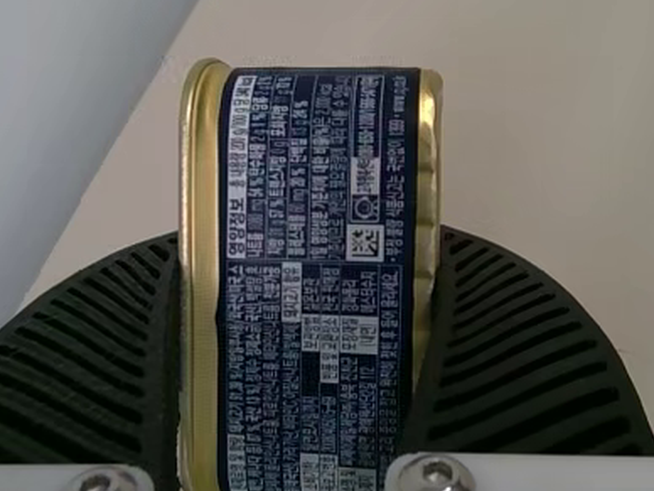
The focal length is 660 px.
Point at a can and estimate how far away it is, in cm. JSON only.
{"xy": [310, 226], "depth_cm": 11.5}
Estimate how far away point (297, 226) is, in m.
0.12
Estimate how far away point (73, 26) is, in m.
0.45
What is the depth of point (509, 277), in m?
0.12
